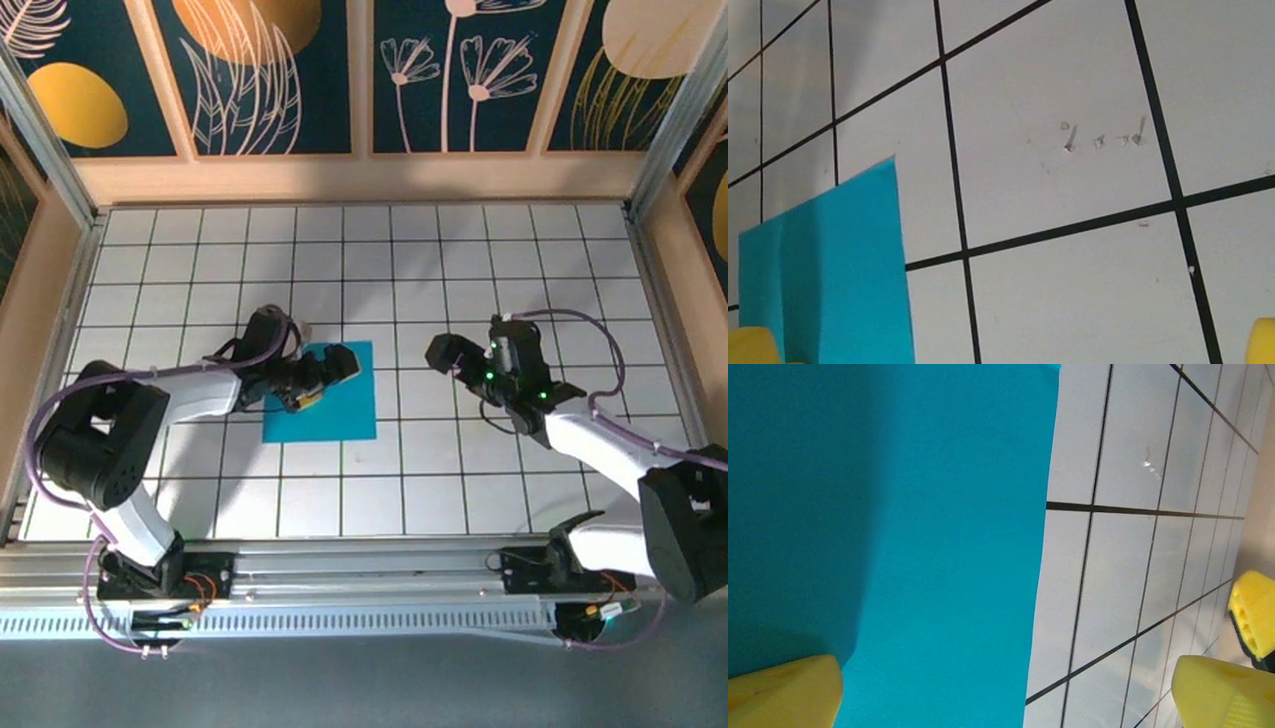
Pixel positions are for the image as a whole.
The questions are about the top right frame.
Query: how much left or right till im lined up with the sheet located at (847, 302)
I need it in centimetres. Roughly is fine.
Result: left by 9 centimetres
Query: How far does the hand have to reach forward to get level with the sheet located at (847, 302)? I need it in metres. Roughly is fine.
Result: about 0.14 metres
